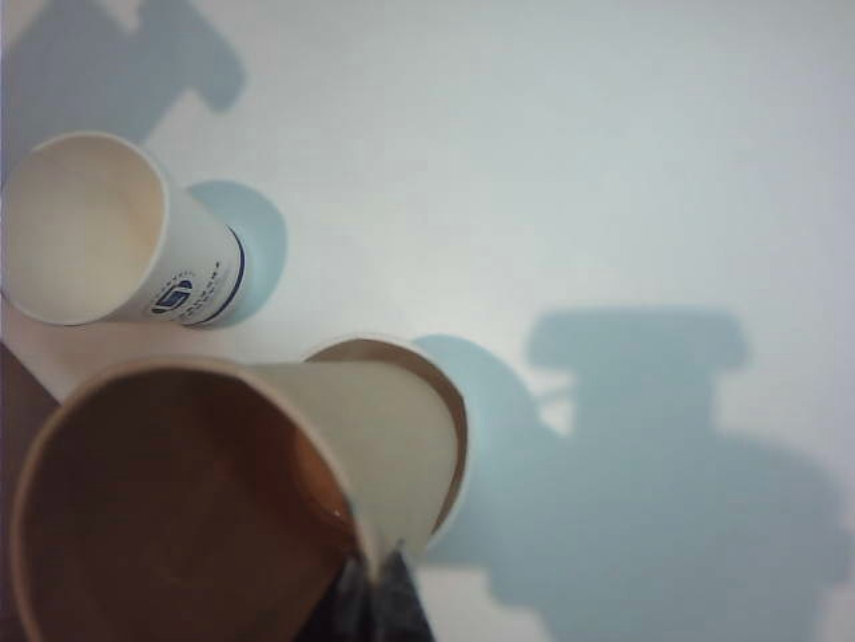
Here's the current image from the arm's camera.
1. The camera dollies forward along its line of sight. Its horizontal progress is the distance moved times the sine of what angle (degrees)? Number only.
13
